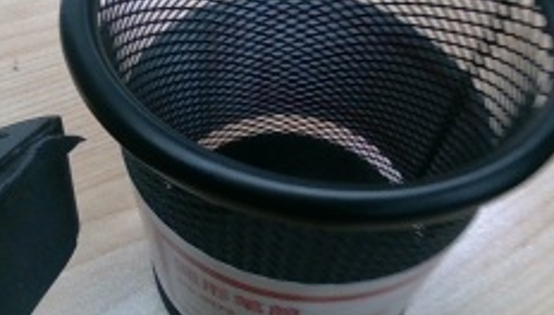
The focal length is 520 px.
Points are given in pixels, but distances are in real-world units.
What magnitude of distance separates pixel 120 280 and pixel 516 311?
0.124m

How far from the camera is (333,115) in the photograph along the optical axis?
0.165 metres

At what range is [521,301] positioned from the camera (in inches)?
6.44

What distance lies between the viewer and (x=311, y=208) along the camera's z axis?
0.069m

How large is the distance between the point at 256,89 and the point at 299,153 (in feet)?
0.092

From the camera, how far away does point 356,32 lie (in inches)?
5.55

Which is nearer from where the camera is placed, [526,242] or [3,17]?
[526,242]

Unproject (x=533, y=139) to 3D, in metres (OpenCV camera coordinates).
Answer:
(0.040, -0.003, 0.079)

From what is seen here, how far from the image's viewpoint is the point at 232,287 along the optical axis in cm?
9.9

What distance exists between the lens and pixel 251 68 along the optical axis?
152mm

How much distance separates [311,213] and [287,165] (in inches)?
4.03

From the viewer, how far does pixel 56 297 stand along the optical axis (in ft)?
0.513

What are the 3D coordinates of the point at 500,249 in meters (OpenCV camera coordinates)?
(0.076, 0.031, 0.174)

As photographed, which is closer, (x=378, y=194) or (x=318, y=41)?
(x=378, y=194)

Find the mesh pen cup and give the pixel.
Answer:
[321,110]

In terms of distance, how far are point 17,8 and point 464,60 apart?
0.195 meters

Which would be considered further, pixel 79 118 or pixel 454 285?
pixel 79 118

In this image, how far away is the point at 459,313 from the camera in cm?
16.0
